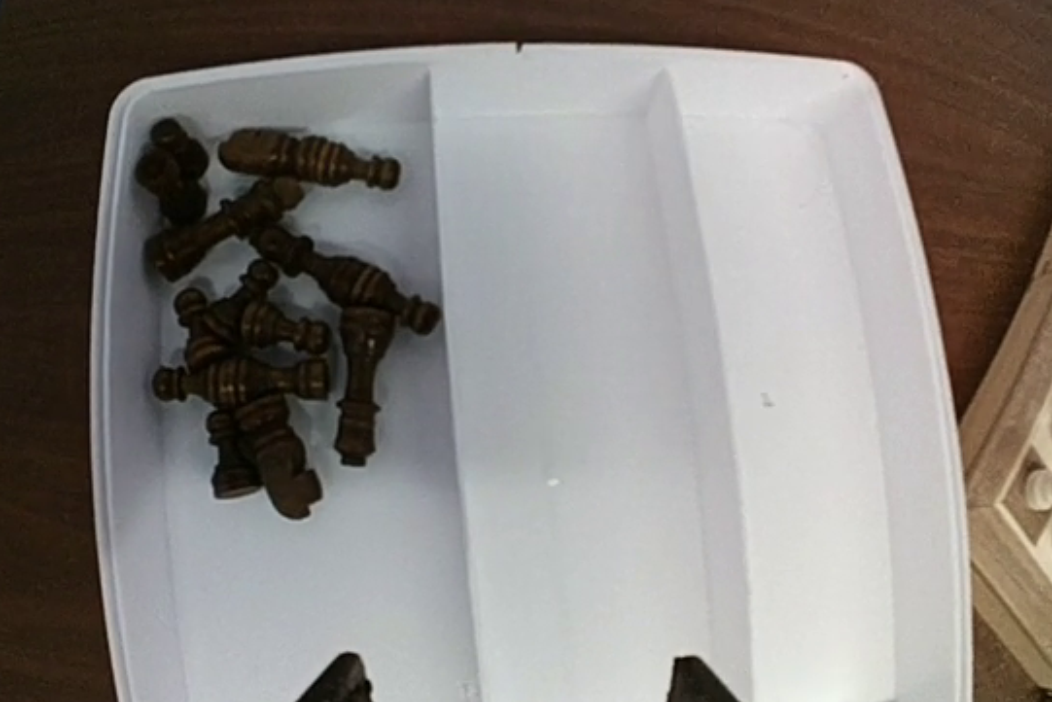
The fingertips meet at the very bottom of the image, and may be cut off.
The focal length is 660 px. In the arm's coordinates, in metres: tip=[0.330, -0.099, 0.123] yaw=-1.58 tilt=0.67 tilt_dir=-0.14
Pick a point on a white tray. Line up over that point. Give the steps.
White tray: pixel (666, 442)
Going straight down, the gripper lands at: (484, 594)
Gap right in the picture ≈ 0.060 m
Gap up in the picture ≈ 0.050 m
Picture right, in the arm's axes = (cos(yaw), sin(yaw)) = (cos(-1.58), sin(-1.58)) = (-0.009, -1.000)
Picture up, in the arm's axes = (-sin(yaw), cos(yaw)) = (1.000, -0.009)
Move = gap right * picture right + gap up * picture up = 0.060 * (-0.009, -1.000) + 0.050 * (1.000, -0.009) = (0.049, -0.060) m
Goal = tip + move = (0.330, -0.099) + (0.049, -0.060) = (0.379, -0.159) m
Length of the move = sqrt(0.049^2 + (-0.060)^2) = 0.077 m
Already lined up (within 0.02 m)? 0.077 >= 0.02, so no
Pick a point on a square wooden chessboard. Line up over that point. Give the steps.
Square wooden chessboard: pixel (1043, 413)
Going straight down, the gripper lands at: (484, 594)
Gap right in the picture ≈ 0.226 m
Gap up in the picture ≈ 0.054 m
Picture right, in the arm's axes = (cos(yaw), sin(yaw)) = (cos(-1.58), sin(-1.58)) = (-0.009, -1.000)
Picture up, in the arm's axes = (-sin(yaw), cos(yaw)) = (1.000, -0.009)
Move = gap right * picture right + gap up * picture up = 0.226 * (-0.009, -1.000) + 0.054 * (1.000, -0.009) = (0.052, -0.226) m
Goal = tip + move = (0.330, -0.099) + (0.052, -0.226) = (0.382, -0.325) m
Length of the move = sqrt(0.052^2 + (-0.226)^2) = 0.232 m
Already lined up (within 0.02 m)? 0.232 >= 0.02, so no
